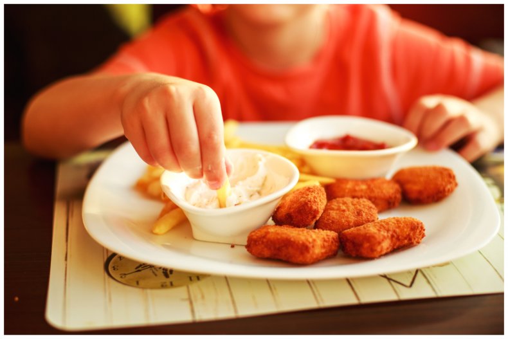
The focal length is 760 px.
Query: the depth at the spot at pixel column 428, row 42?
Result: 32.4 inches
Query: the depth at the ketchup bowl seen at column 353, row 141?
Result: 25.0 inches
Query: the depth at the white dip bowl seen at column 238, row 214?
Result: 19.4 inches
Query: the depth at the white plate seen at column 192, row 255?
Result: 19.5 inches
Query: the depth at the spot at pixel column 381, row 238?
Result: 18.6 inches
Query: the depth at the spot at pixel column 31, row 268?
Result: 19.5 inches
